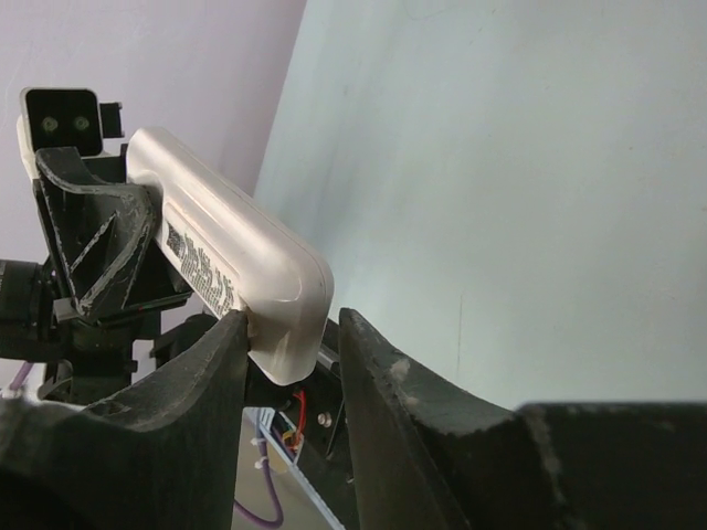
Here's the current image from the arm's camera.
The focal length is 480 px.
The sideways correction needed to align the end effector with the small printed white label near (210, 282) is 28 mm to the left.
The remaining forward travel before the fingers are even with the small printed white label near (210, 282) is 18 mm.
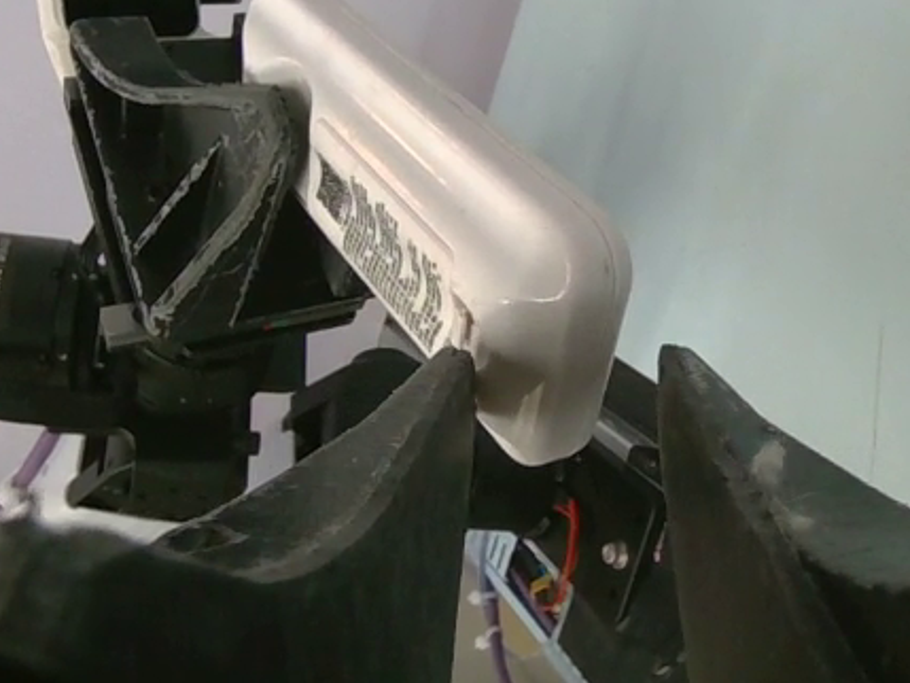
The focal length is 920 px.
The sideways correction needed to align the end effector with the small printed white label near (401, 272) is 29 mm to the left.
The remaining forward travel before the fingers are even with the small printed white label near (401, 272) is 21 mm.
